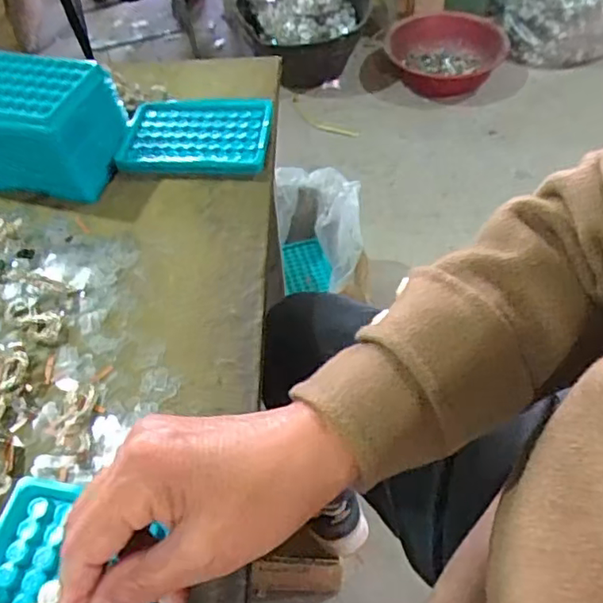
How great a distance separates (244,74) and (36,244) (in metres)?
0.287

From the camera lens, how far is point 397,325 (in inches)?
11.21

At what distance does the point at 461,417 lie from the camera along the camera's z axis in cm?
28.2

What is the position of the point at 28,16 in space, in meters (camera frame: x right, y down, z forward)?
(-0.866, -0.904, 1.893)

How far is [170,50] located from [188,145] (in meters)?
1.662

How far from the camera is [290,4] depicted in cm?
173.5

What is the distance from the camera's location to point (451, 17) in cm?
181.7

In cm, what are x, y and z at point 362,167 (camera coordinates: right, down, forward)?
(17.0, -37.2, 165.4)

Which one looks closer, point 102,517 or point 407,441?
point 102,517

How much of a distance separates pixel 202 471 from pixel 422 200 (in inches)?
54.22

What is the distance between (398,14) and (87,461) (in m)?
2.083

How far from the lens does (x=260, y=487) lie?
24.3 cm

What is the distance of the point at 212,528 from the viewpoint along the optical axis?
0.235 m

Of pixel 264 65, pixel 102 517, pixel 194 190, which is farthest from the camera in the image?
pixel 264 65

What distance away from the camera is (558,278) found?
0.976ft

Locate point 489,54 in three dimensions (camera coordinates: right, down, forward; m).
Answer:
(0.613, -0.807, 1.949)

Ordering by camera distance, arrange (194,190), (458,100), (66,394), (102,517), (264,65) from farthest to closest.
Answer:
(458,100)
(264,65)
(194,190)
(66,394)
(102,517)

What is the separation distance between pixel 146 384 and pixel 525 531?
257 mm

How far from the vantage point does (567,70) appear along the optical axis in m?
1.832

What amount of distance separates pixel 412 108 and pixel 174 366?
1546 millimetres

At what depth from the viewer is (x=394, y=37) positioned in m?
1.818

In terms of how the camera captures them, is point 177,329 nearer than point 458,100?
Yes

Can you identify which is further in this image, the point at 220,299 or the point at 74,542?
the point at 220,299
